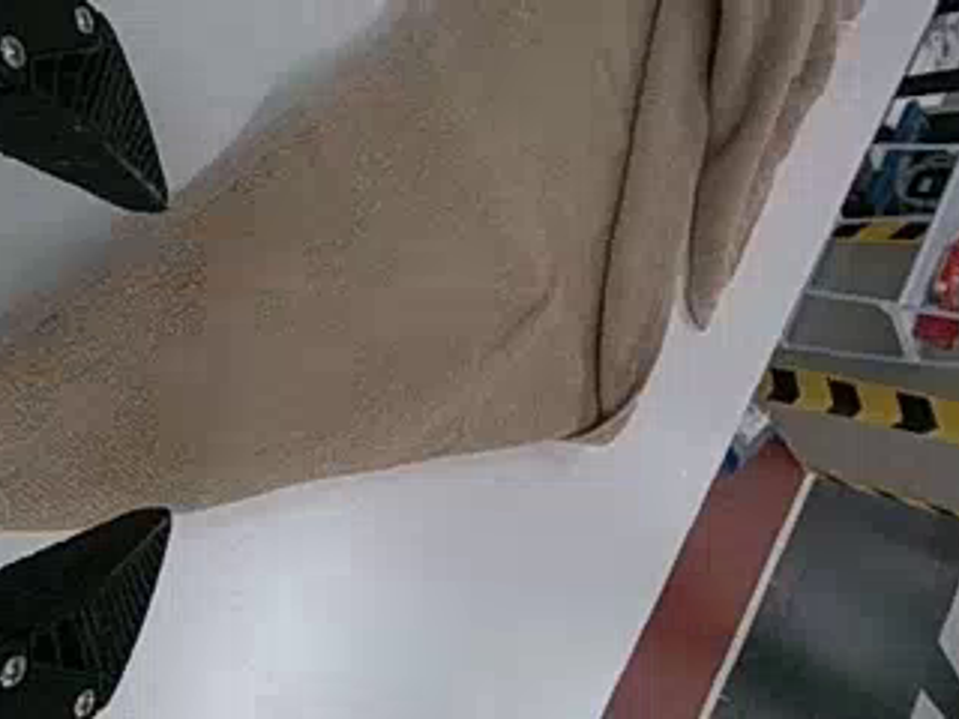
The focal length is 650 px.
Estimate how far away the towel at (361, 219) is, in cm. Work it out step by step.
Physical span ≈ 18.8 cm
Edges: (335, 61), (401, 463)
Span in pixels = sqrt((401 - 335)^2 + (463 - 61)^2) = 407 px
Distance = focal length * physical span / span in pixels = 650 * 18.8 / 407 = 30.0 cm
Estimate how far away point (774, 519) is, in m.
2.705
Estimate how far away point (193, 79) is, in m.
0.250
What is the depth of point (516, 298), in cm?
35.3
